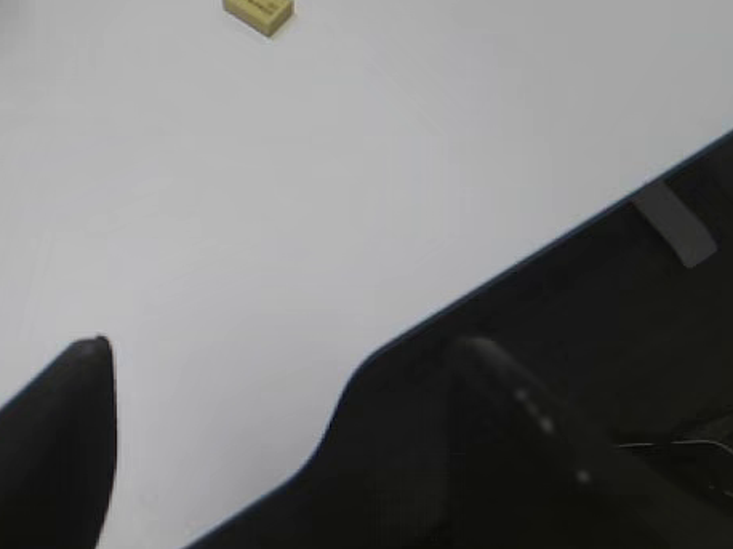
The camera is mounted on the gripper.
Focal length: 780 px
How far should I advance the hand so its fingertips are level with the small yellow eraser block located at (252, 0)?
0.310 m

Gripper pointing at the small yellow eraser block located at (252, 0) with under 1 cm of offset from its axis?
Nope

